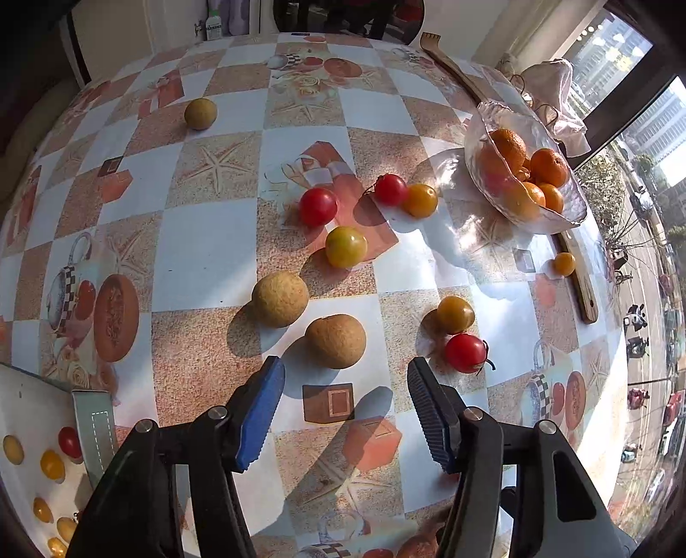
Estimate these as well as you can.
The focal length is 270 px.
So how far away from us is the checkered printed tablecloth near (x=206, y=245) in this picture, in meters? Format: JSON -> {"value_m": 0.133}
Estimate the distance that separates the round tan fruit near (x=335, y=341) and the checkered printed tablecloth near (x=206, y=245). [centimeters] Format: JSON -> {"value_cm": 9.1}
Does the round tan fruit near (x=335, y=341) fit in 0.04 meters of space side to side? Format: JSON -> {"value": true}
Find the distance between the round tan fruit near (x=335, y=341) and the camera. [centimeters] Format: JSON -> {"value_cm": 11.0}
